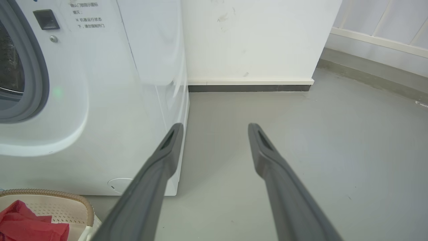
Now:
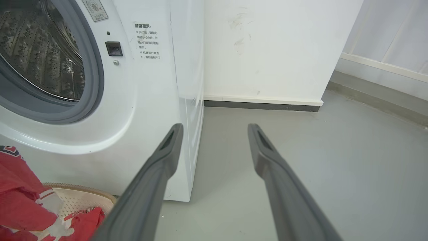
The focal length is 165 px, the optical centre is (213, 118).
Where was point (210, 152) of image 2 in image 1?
[197, 141]
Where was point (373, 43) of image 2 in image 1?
[364, 15]
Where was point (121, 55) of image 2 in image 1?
[57, 27]
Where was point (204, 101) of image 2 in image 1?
[189, 87]
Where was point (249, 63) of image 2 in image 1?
[235, 42]
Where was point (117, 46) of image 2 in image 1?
[51, 16]
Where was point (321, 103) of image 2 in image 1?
[312, 81]
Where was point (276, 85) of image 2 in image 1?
[264, 65]
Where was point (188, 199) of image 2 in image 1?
[174, 193]
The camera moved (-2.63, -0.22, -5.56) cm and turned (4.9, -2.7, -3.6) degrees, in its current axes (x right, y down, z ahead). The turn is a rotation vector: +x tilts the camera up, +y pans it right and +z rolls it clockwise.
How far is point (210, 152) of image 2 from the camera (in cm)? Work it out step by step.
Match in image 1: (197, 141)
Lens distortion: small
Without the rotation = (197, 141) rotated by (-4.9, 2.7, 3.6) degrees = (203, 155)
Parallax in x = 203 - 210 = -7 px, too small to triangulate
Depth by eye ≈ 73.4 cm
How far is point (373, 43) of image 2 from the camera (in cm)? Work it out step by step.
Match in image 1: (364, 15)
Lens distortion: too large to triangulate
Depth by eye ≈ 114.1 cm
